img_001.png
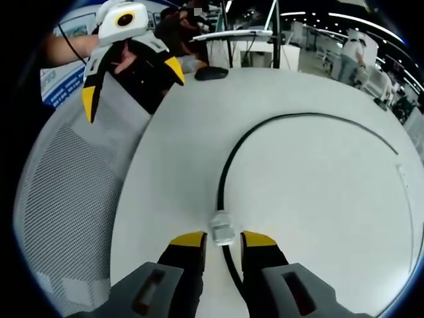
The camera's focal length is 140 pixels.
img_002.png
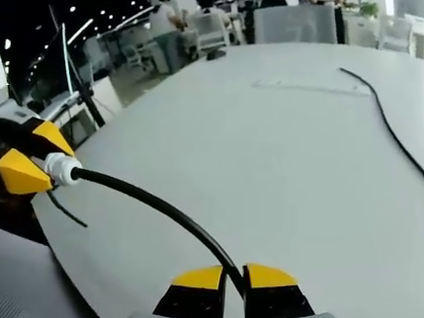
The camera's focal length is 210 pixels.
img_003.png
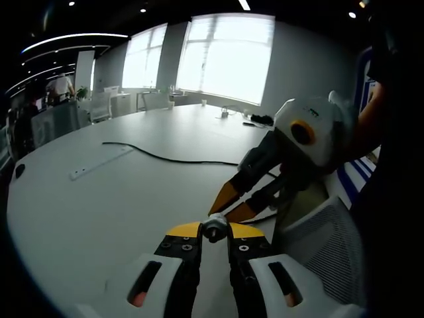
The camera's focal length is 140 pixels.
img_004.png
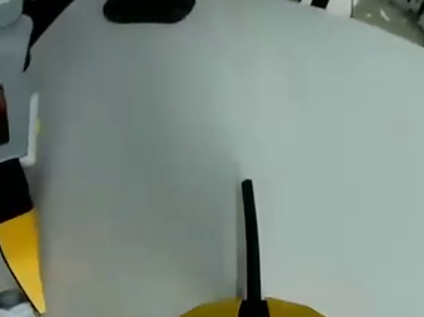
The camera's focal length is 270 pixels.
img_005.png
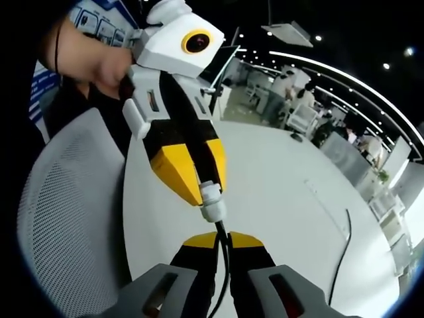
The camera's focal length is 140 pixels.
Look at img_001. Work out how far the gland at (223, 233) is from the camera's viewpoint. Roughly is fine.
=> 111 millimeters
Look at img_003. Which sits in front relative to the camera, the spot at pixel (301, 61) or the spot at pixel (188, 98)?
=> the spot at pixel (301, 61)
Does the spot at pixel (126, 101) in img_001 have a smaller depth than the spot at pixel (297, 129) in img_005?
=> yes
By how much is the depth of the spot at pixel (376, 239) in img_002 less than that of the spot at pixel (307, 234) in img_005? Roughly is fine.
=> 124 millimeters
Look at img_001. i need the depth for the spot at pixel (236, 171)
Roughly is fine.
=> 166 millimeters
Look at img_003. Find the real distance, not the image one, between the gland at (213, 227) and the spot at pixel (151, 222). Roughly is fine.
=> 221 millimeters
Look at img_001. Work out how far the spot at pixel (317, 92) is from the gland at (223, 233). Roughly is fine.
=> 420 millimeters
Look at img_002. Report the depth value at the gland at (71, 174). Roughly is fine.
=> 100 millimeters
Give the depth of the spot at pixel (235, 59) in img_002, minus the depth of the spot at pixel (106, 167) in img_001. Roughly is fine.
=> 653 millimeters
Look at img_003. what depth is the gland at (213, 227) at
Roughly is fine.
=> 111 millimeters
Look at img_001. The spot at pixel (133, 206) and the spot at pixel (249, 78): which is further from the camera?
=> the spot at pixel (249, 78)
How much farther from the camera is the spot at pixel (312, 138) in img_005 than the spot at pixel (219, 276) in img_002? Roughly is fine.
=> 2159 millimeters
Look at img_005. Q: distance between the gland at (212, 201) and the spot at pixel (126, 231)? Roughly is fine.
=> 201 millimeters
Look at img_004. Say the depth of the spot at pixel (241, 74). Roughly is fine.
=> 213 millimeters
